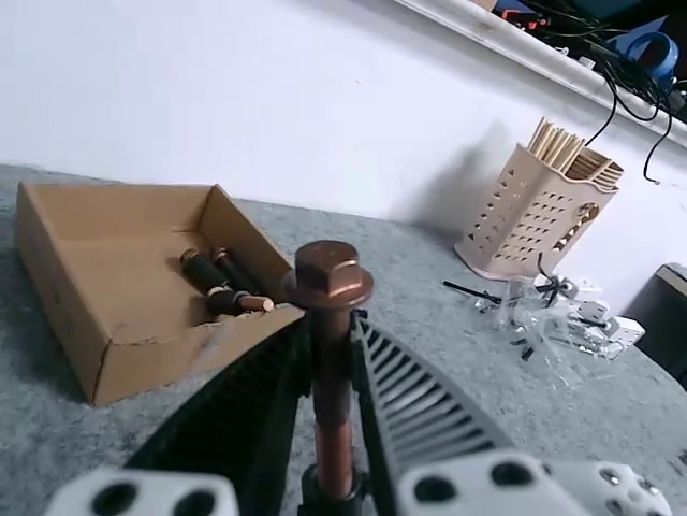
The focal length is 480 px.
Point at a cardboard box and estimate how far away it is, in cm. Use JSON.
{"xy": [101, 246], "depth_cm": 36.6}
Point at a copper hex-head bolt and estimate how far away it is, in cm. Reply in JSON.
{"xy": [327, 284], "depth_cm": 10.8}
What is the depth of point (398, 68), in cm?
51.9
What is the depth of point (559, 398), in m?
0.460
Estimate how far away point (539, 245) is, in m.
0.635
